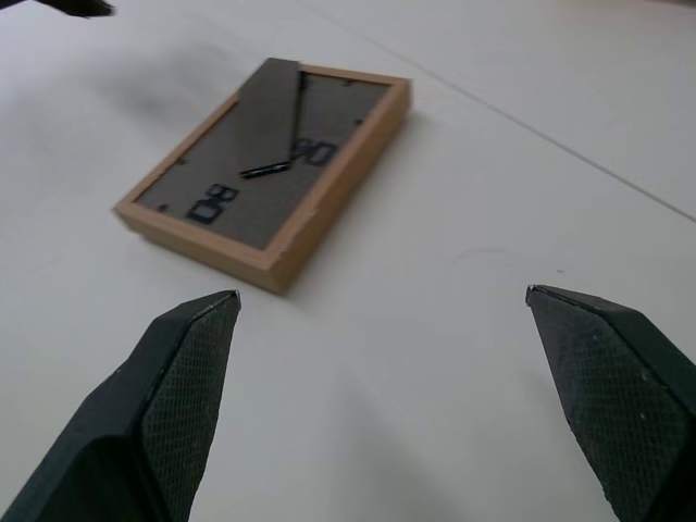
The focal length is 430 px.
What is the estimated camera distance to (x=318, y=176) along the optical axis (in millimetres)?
214

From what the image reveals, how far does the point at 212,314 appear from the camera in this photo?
84 mm

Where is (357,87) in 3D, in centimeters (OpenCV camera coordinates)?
(0.9, -10.3, 25.5)

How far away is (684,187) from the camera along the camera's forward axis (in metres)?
0.197

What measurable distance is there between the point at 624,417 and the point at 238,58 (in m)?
0.367

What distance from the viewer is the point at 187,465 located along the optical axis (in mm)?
69

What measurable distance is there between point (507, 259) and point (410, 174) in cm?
7.4

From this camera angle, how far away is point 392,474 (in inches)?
5.37

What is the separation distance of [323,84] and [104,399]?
0.794 ft

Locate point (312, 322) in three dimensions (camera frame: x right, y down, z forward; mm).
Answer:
(-13, 27, 189)

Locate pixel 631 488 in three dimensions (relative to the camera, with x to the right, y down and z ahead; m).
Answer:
(0.045, 0.036, 0.066)

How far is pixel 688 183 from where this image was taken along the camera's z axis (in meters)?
0.198

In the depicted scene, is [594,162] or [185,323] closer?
[185,323]

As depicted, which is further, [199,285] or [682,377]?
[199,285]

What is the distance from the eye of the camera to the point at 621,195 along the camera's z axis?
20.0 centimetres

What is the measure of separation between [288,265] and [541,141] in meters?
0.151

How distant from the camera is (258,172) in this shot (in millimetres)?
224

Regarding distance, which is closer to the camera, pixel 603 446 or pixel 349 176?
pixel 603 446

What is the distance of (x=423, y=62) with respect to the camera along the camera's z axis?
298 millimetres

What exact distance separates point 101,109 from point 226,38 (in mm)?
123
